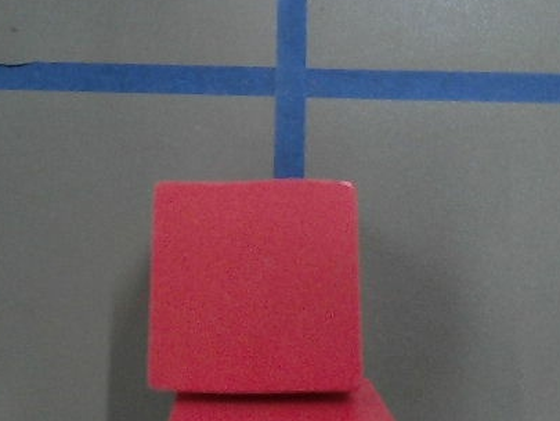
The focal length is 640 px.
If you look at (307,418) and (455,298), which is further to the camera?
(455,298)

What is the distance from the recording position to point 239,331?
0.152m

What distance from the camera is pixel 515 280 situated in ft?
0.682

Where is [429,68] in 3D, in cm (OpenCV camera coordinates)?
(4.9, -4.7, 21.2)

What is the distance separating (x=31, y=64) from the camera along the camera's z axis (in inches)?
8.20

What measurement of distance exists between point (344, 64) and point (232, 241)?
86 millimetres

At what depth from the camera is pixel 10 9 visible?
21.0 cm

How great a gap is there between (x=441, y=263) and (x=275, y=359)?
0.255ft

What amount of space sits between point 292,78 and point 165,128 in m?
0.045

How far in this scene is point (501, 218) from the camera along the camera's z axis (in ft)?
0.686

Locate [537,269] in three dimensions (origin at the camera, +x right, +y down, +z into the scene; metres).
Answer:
(0.080, 0.018, 0.208)

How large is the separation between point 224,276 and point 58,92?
9.9cm

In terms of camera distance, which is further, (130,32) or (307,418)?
(130,32)

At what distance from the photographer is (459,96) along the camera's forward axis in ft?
0.695

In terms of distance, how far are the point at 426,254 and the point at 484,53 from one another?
2.72 inches

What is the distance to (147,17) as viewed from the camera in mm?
211

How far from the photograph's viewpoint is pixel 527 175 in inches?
8.29

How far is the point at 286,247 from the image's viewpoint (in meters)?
0.155

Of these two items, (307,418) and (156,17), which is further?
(156,17)

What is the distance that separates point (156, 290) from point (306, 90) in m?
0.091

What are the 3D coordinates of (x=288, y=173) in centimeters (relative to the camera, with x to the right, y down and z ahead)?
(0.3, -1.2, 20.8)
